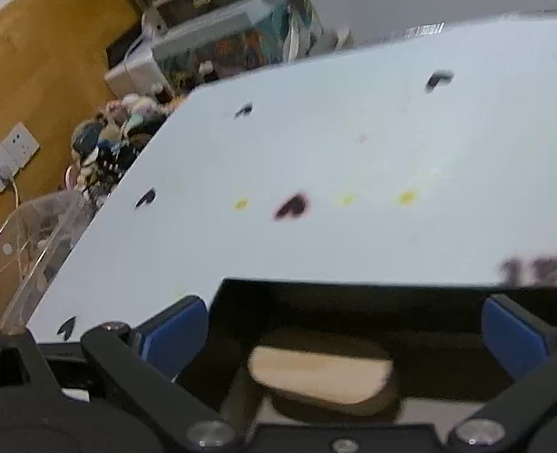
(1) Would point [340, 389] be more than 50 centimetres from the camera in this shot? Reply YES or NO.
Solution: NO
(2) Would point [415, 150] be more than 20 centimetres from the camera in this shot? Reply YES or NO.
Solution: YES
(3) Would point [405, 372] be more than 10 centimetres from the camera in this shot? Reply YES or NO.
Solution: YES
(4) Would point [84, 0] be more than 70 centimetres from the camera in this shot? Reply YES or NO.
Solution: YES
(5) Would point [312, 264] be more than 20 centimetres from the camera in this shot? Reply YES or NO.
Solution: YES
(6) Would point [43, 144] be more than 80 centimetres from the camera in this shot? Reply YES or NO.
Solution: YES
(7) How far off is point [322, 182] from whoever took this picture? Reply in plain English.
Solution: The camera is 40.4 centimetres from point [322, 182].
